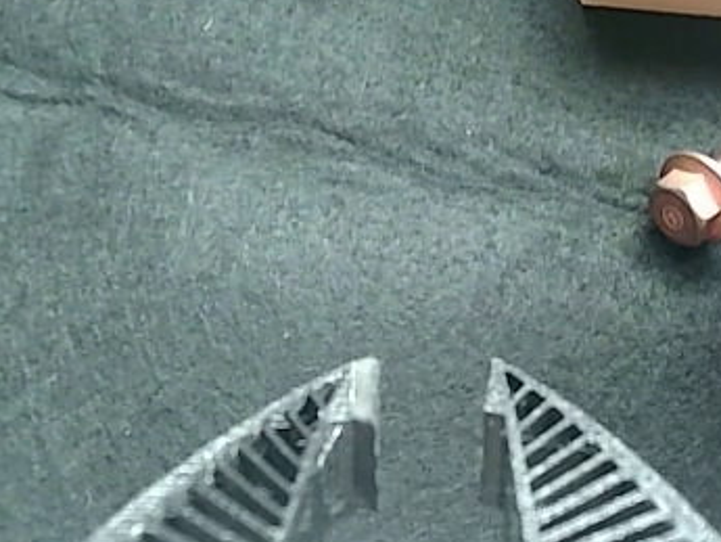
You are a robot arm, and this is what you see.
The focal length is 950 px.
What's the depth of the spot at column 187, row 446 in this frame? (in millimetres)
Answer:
177 mm
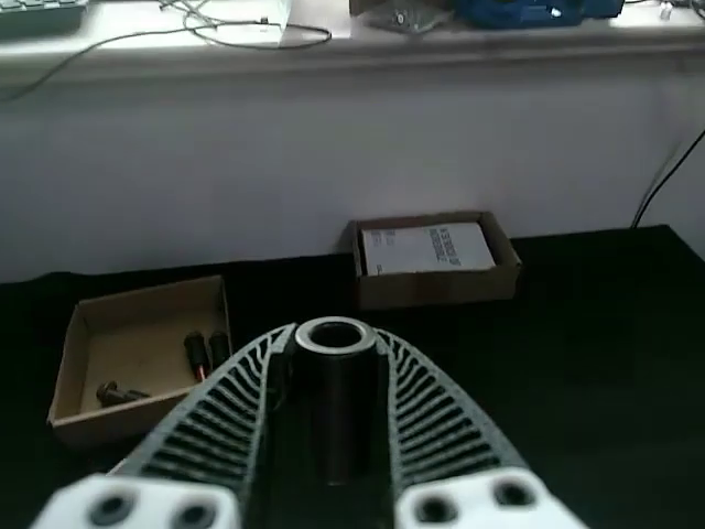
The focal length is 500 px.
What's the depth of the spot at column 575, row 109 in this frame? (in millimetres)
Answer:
573 mm
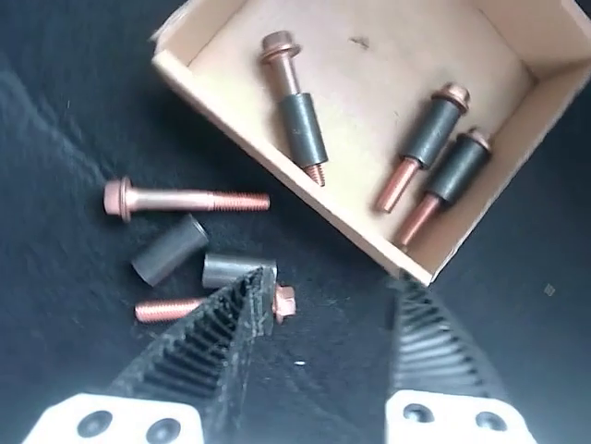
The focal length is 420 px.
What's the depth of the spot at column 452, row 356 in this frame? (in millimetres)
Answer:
94 mm
